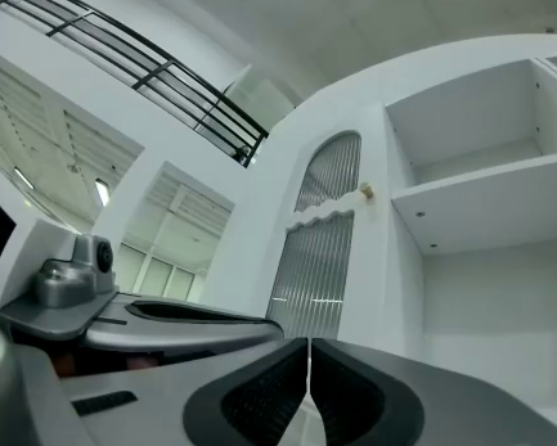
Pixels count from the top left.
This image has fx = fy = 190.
Could you estimate how far the surface at column 391, row 104 is from the camera? (Unit: cm)
Answer: approx. 41 cm
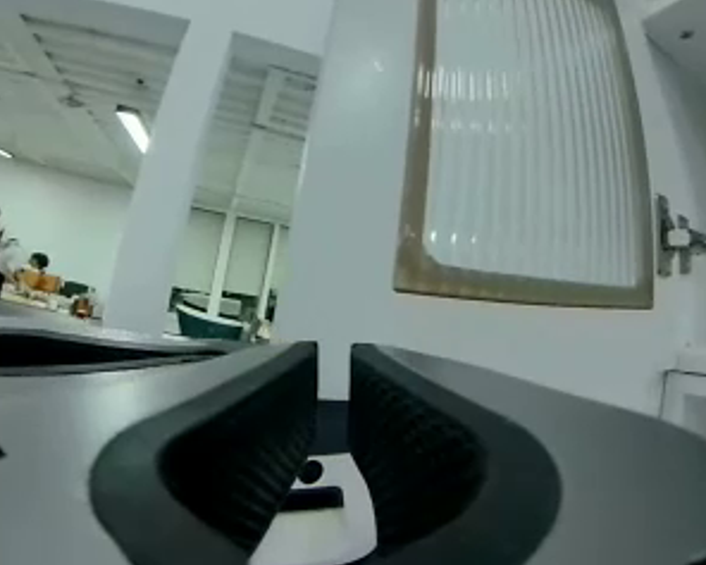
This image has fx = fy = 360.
Could you estimate how far the surface at column 220, row 249 is from the camera? (Unit: cm)
Answer: approx. 553 cm
